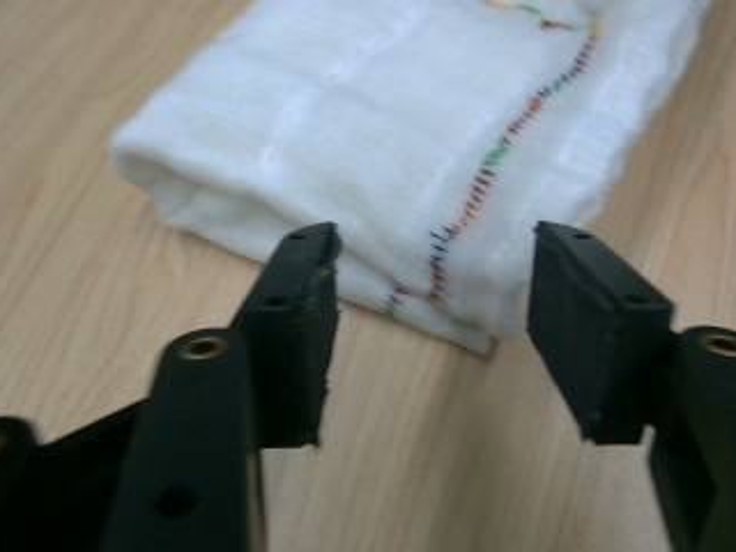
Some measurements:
Input: From the camera's point of view, is point x=134, y=297 or the cloth at pixel x=399, y=127 farther away?
Output: point x=134, y=297
Input: From the camera's point of view, is point x=311, y=426 or point x=727, y=221 farther away?
Output: point x=727, y=221
Input: From the camera's point of view, is point x=49, y=486 or point x=166, y=150 farther away?
Output: point x=166, y=150
Input: Measure the cloth at pixel x=399, y=127 to point x=714, y=309, straight line. Report lengths in cm.
Output: 10.1
Input: What's the 3D distance point x=166, y=150 to point x=727, y=221, in cm?
Output: 16.5
Input: What's the depth of point x=704, y=217 in this frame, in cm?
Output: 14.2
Input: Work out how far point x=714, y=309 is from the camera's viewpoint. Report lengths in cm.
Output: 13.1
Input: In three-dimensional space, how far apart are point x=311, y=426 and point x=49, y=486, in cm?
Output: 3.6
